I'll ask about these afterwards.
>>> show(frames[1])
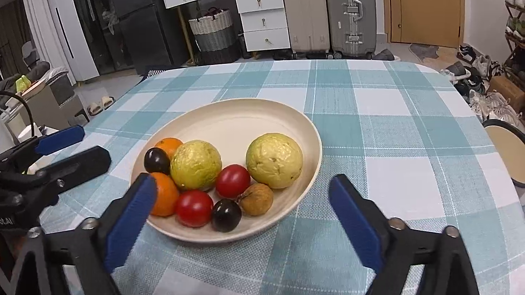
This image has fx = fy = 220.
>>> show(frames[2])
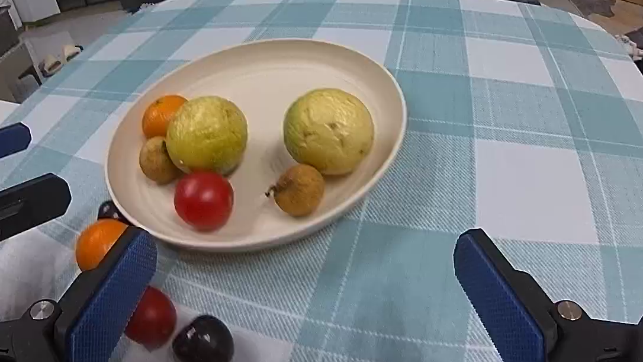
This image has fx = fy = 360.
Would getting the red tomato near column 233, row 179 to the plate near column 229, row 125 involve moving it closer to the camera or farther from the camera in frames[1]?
farther
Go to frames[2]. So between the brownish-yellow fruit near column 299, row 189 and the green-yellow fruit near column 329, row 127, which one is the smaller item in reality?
the brownish-yellow fruit
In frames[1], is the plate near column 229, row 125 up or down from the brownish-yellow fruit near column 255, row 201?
up
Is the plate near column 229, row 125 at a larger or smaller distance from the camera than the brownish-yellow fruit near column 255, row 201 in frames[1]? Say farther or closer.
farther
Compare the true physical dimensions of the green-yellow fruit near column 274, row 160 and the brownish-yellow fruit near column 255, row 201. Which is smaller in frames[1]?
the brownish-yellow fruit
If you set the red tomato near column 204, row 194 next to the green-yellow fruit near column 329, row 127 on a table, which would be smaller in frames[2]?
the red tomato
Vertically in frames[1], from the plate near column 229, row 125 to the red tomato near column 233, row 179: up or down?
down
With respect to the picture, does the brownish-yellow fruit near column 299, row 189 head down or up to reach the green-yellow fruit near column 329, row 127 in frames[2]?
up
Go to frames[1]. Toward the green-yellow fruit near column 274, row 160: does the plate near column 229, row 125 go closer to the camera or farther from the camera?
closer
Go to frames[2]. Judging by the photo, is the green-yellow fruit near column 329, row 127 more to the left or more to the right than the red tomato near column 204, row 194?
right
